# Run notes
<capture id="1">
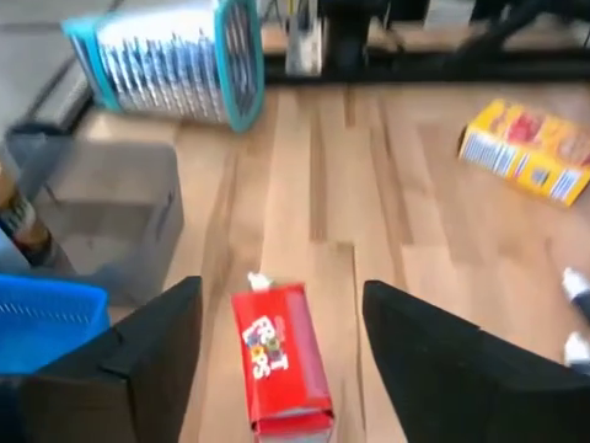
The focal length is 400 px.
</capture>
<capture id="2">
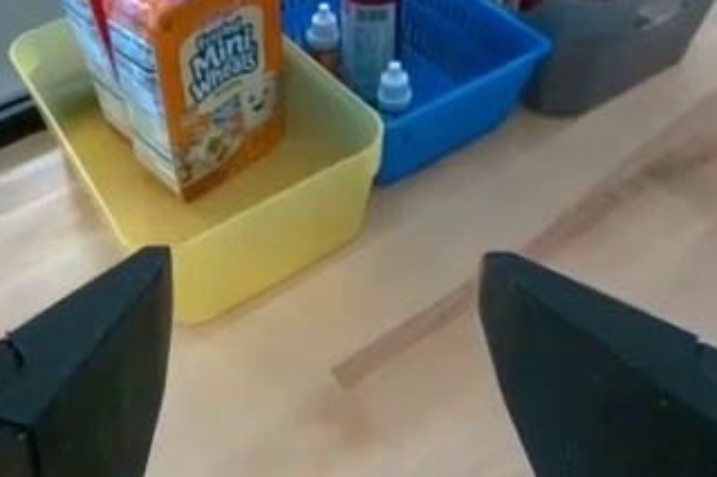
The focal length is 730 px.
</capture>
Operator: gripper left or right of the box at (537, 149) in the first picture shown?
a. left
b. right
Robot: a.
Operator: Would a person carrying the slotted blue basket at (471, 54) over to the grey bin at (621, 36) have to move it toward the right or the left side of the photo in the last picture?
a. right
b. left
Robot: a.
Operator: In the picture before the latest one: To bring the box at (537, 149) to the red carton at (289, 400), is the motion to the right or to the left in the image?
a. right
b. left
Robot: b.
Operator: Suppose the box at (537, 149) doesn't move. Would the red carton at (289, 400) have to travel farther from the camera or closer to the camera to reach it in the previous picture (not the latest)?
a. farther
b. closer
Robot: a.
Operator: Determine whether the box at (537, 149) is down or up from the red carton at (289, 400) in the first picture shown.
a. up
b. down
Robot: a.
